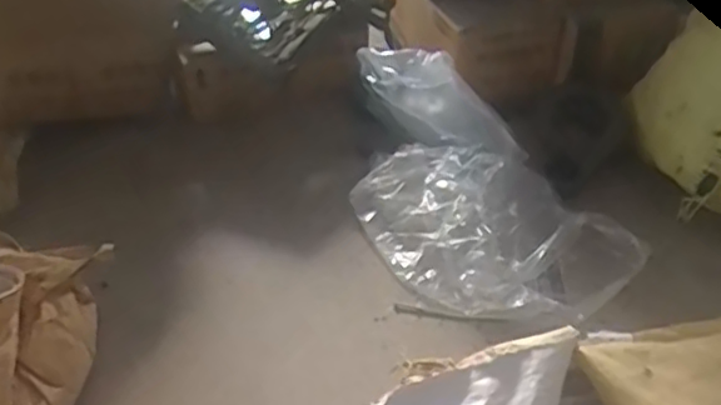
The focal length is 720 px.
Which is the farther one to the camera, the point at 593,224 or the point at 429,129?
the point at 429,129

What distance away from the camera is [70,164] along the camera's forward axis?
108.1 centimetres

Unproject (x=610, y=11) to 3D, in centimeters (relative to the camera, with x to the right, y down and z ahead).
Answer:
(41.7, -31.9, 119.6)

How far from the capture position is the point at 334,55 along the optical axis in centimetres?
121.0

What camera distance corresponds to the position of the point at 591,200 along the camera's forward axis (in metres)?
1.122

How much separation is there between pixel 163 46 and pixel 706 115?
860mm

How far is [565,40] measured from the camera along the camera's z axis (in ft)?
3.884

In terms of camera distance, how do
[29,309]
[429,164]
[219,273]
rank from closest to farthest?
[29,309], [219,273], [429,164]

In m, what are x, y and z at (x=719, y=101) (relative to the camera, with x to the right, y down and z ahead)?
(0.524, -0.147, 1.046)

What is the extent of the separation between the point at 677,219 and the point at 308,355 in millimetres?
585

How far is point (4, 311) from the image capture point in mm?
834

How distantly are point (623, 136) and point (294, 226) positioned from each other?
0.550 meters

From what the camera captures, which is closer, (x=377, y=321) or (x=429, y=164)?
(x=377, y=321)

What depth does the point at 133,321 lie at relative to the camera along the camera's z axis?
948 mm

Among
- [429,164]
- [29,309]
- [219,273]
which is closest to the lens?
[29,309]

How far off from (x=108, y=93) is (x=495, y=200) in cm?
65.5

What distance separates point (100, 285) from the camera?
0.986 m

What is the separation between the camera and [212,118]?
3.973ft

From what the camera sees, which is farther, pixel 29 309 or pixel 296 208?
pixel 296 208

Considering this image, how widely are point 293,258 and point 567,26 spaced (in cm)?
58.6

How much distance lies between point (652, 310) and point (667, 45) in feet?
1.421

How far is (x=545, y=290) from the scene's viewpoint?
1010 mm

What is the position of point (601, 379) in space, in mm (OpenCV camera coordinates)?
(279, 205, 830)
